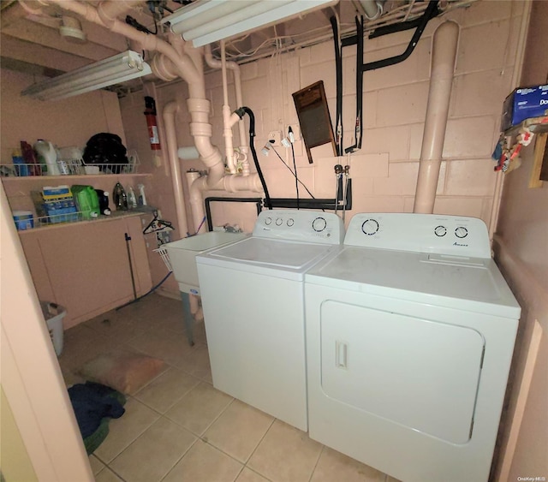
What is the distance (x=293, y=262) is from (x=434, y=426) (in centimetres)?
92

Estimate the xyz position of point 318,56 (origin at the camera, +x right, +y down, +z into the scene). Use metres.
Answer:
(0.31, -1.27, 1.77)

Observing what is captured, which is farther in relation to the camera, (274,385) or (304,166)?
(304,166)

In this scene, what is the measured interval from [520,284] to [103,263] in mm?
3450

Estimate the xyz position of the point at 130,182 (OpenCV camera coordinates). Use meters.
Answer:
(-1.72, -0.70, 3.10)

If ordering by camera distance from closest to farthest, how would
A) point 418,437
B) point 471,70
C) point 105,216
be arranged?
1. point 418,437
2. point 471,70
3. point 105,216

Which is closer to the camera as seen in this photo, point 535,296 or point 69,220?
point 535,296

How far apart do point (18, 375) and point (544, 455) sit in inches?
54.9

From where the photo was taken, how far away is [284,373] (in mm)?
1419

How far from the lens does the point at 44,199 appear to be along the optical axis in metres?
2.32

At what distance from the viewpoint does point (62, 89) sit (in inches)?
76.8

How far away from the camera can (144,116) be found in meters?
2.81

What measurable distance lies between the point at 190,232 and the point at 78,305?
139 cm

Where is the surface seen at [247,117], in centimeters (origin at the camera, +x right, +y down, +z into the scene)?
(-22, -102, 214)

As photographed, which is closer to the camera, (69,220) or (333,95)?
(333,95)

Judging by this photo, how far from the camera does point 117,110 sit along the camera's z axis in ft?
9.61

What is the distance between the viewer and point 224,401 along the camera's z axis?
175 cm

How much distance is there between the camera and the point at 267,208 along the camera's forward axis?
7.22 ft

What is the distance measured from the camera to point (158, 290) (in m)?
3.31

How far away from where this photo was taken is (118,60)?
1491 mm

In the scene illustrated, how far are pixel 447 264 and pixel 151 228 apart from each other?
298 cm

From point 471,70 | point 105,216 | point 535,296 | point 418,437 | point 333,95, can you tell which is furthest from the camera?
point 105,216

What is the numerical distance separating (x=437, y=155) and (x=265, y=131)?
4.08 feet
